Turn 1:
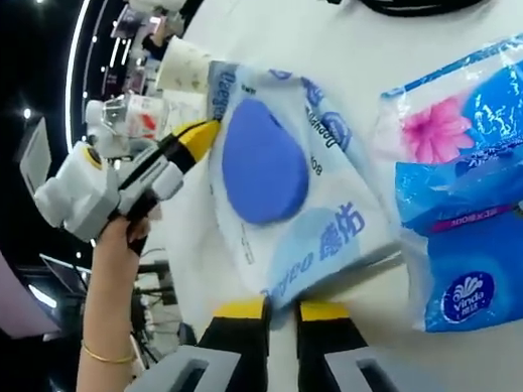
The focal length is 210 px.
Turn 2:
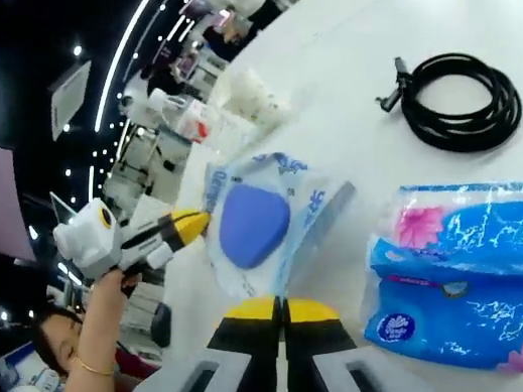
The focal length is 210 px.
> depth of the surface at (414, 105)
0.119 m
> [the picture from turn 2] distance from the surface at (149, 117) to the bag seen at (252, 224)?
3.652 m
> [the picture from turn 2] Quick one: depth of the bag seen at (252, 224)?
0.179 m
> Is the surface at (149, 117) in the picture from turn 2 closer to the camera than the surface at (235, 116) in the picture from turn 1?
nope
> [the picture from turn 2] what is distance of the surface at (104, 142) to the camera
3.617 m
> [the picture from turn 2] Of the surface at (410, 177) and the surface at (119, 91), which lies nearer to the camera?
the surface at (410, 177)
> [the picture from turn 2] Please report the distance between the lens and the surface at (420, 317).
0.078 m
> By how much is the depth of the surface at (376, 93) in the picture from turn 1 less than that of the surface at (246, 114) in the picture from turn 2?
0.189 m
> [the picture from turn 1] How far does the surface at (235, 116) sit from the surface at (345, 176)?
0.120 m
